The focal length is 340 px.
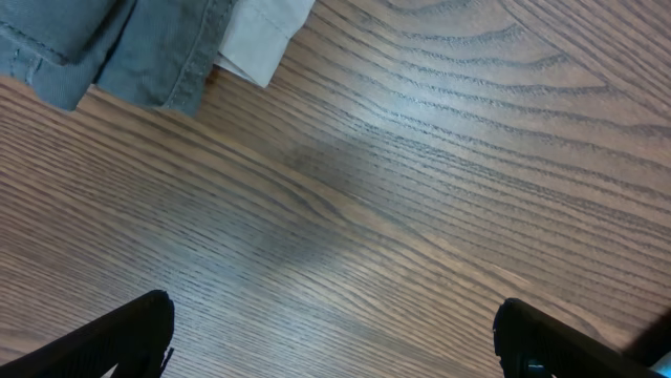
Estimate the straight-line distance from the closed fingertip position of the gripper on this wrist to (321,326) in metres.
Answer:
0.130

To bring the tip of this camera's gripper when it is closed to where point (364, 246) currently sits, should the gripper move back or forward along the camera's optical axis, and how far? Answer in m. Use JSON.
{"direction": "forward", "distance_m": 0.107}

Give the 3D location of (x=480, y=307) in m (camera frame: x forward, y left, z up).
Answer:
(0.219, -0.093, -0.076)

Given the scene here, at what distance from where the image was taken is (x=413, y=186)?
0.194 m

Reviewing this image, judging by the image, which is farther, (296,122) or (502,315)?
(296,122)

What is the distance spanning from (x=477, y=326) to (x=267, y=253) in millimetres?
145

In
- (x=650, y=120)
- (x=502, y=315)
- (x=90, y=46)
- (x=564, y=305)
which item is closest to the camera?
(x=502, y=315)

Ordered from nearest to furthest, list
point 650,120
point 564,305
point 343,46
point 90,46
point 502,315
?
point 502,315
point 90,46
point 343,46
point 650,120
point 564,305

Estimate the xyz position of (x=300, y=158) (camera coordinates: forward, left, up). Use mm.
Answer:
(185, 20, 17)

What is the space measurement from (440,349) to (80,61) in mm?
243

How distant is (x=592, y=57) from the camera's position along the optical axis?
7.16 inches

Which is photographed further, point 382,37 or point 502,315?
point 382,37

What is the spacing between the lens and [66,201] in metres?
0.183

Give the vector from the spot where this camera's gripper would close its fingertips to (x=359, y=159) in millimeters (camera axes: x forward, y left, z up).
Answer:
(93, -13, 51)

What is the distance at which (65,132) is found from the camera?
0.569 feet

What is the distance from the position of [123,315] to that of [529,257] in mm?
218

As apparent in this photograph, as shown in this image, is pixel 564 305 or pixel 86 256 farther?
pixel 564 305

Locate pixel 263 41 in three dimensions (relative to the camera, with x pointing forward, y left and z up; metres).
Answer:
(0.159, 0.034, 0.070)

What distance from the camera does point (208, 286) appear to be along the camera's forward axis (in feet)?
0.663

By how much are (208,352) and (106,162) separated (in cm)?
12.9

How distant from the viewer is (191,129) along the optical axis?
178mm

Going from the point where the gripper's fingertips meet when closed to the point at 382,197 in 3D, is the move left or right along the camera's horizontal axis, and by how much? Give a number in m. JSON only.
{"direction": "right", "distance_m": 0.027}

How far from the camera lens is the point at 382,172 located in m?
0.191

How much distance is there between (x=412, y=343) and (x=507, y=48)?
0.608 feet

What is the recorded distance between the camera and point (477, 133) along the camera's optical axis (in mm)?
189

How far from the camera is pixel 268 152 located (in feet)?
0.602

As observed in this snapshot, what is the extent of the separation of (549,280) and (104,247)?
271 millimetres
